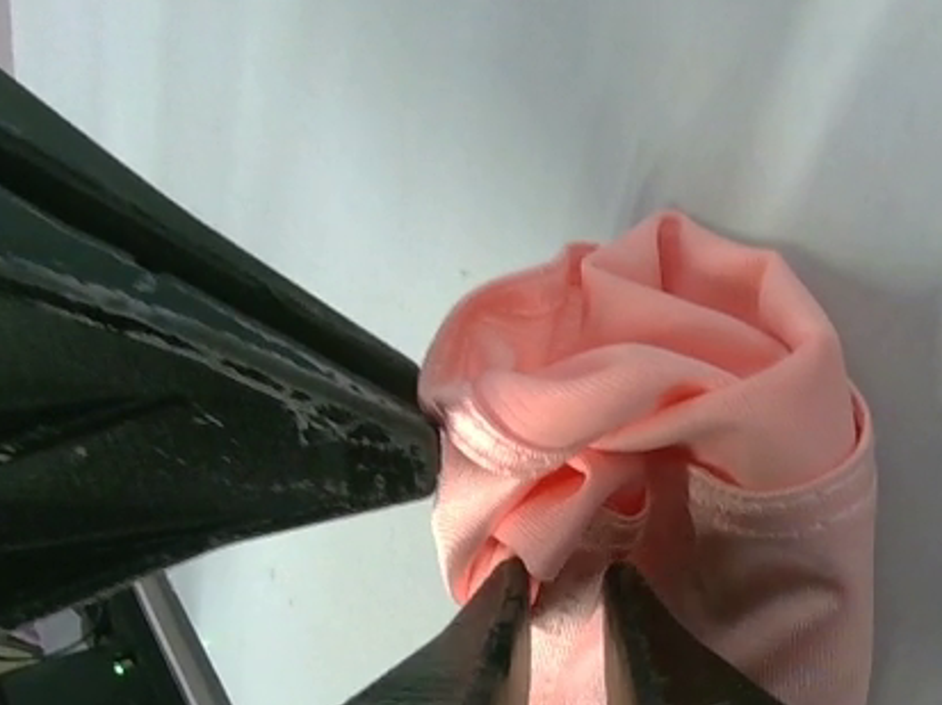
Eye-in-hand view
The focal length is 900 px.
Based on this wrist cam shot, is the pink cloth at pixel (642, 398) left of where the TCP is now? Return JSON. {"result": false}
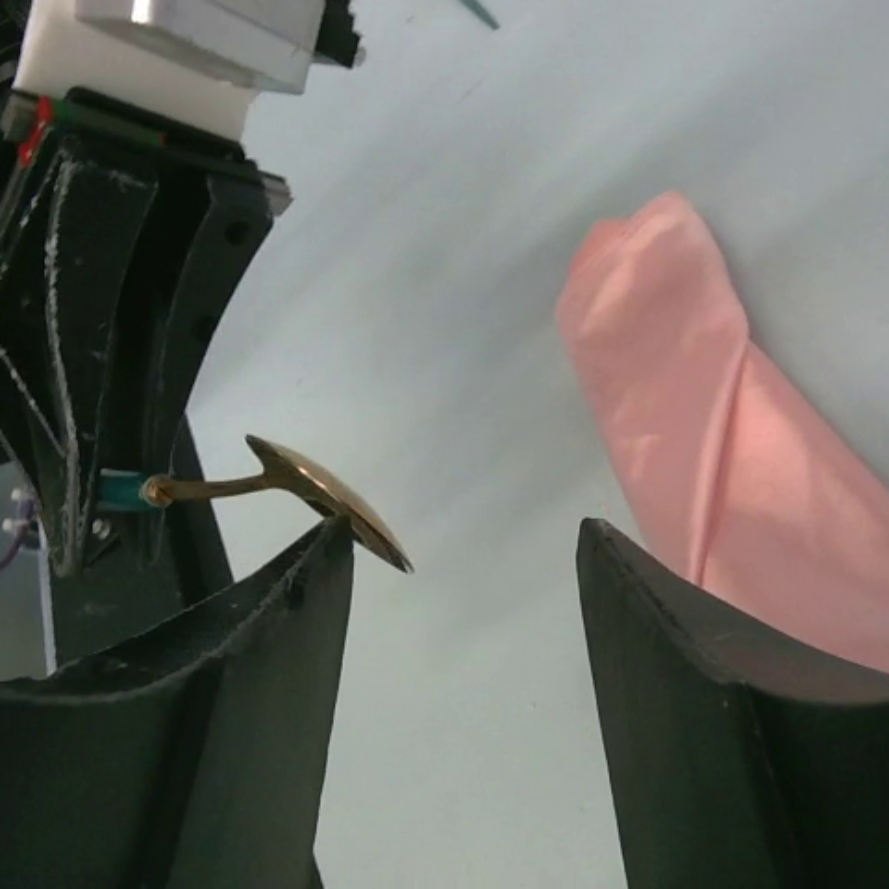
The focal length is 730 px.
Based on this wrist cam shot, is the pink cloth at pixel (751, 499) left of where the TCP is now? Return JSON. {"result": false}
